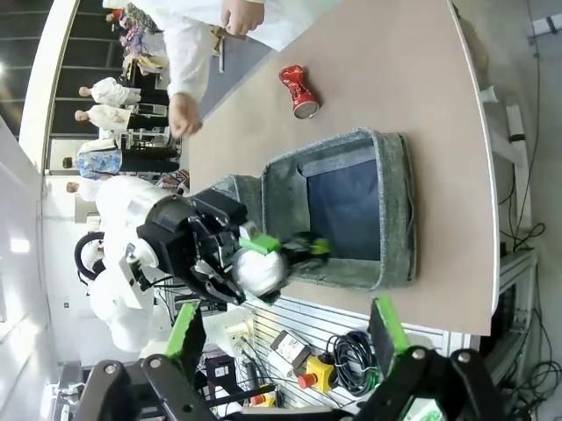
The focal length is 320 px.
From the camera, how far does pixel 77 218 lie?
216.68 inches

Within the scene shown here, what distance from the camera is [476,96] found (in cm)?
33.5

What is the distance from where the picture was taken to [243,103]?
2.905 feet

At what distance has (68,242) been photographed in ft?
17.605

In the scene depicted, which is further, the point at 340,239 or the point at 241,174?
the point at 241,174

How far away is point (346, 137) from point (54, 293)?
6.823 meters

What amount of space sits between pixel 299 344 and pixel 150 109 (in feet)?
16.270

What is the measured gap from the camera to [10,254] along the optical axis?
3.060 meters

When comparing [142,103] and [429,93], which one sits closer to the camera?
[429,93]

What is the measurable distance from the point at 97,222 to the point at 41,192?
138.4 cm

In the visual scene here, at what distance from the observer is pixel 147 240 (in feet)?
1.147

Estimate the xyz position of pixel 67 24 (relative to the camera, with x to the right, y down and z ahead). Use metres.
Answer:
(-4.669, -4.194, 4.752)

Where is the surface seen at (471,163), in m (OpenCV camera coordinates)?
(0.246, -0.068, 0.351)

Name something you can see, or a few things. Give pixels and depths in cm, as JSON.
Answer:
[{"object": "Can basket", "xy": [399, 211], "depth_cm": 40.1}, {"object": "red can", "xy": [299, 90], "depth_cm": 59.5}, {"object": "desk", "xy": [395, 79], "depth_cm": 44.4}]

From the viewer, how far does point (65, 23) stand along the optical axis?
15.481 ft

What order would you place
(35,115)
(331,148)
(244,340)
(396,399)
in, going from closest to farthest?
(396,399)
(331,148)
(244,340)
(35,115)

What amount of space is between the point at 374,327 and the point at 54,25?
7.824m

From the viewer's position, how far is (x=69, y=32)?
485.2 cm
